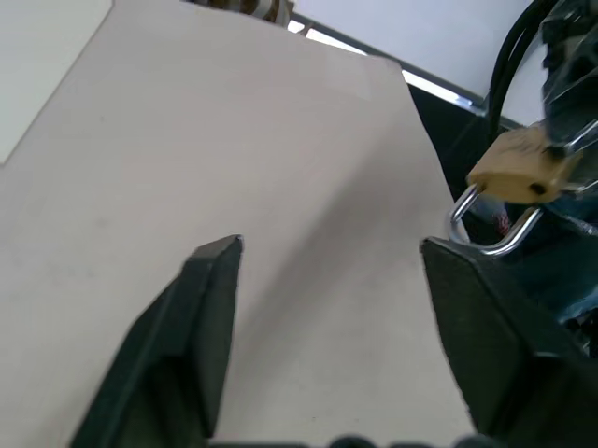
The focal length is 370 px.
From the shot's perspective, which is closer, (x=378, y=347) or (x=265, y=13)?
(x=378, y=347)

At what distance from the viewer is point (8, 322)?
0.190 meters

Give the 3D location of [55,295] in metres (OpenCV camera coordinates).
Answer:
(-0.137, 0.039, 0.205)

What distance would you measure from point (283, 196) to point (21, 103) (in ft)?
0.732

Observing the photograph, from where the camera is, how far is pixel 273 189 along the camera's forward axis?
310mm

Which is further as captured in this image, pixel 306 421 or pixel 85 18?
pixel 85 18

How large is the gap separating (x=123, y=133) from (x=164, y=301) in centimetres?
27.8

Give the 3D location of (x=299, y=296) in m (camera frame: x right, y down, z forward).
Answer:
(0.000, 0.048, 0.252)

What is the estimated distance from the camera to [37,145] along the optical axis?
27.0cm

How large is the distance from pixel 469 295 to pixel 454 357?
0.055 ft

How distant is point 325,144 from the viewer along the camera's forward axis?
0.375 metres

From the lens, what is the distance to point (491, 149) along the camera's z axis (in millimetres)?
110

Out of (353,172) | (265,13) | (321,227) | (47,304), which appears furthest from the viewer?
(265,13)

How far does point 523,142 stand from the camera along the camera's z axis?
4.09 inches

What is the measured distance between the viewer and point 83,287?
0.212m

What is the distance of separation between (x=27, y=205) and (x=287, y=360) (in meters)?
0.194

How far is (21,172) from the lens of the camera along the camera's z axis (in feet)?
0.823

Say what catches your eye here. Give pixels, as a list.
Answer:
- silvery shackle (490, 230)
